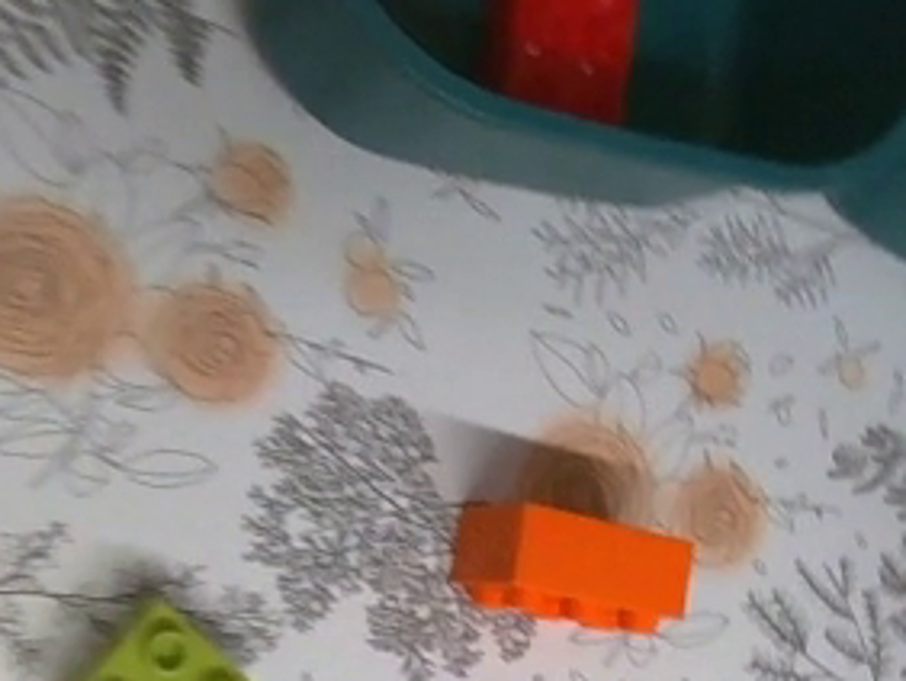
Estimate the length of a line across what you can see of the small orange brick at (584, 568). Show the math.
Actual size ≈ 5.4 cm
Edge pixels: (458, 545), (685, 588)
Size in pixels = √((685 − 458)² + (588 − 545)²) = 231 px
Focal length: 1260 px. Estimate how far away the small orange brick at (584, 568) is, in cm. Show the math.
Depth = focal length × actual size ÷ size in pixels = 1260 × 5.4 ÷ 231 = 29.5 cm
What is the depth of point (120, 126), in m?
0.281
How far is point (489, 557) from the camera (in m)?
0.292
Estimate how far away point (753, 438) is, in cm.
34.5
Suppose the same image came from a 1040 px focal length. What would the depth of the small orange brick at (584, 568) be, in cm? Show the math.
Depth = focal length × actual size ÷ size in pixels = 1040 × 5.4 ÷ 231 = 24.3 cm
